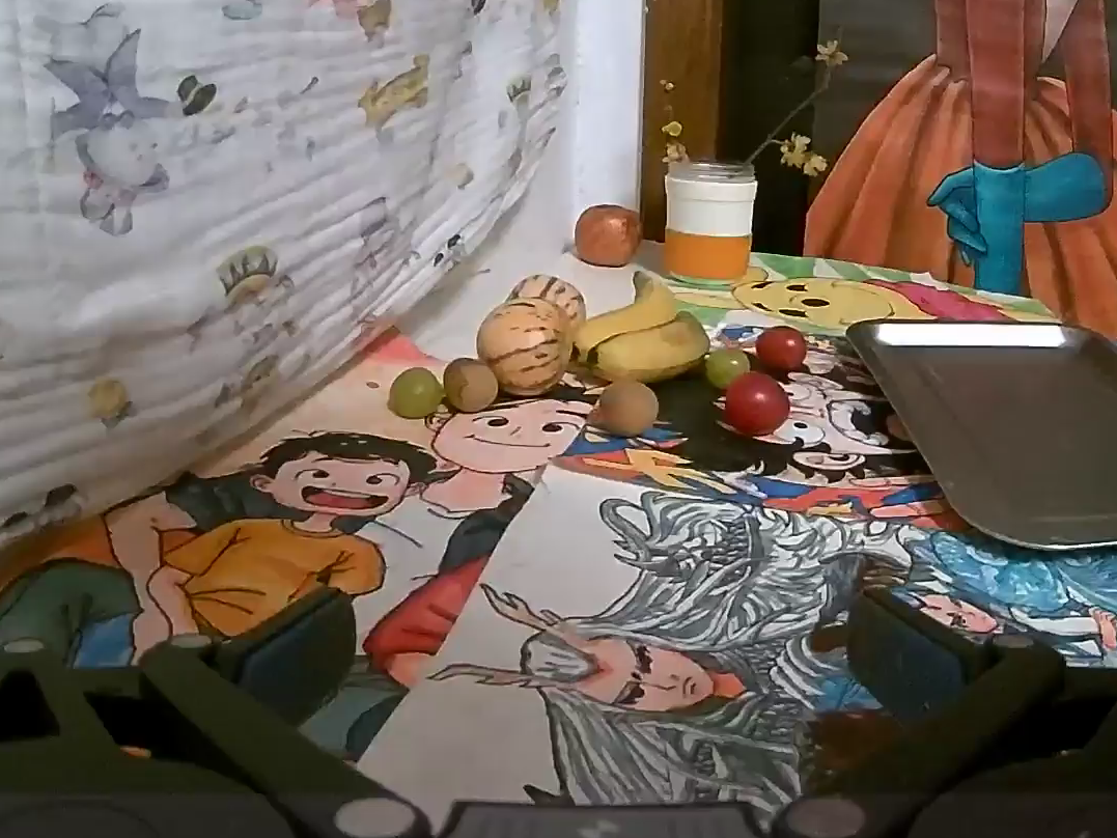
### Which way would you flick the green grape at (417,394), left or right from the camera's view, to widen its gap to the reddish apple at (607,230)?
left

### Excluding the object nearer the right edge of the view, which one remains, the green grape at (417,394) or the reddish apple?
the green grape

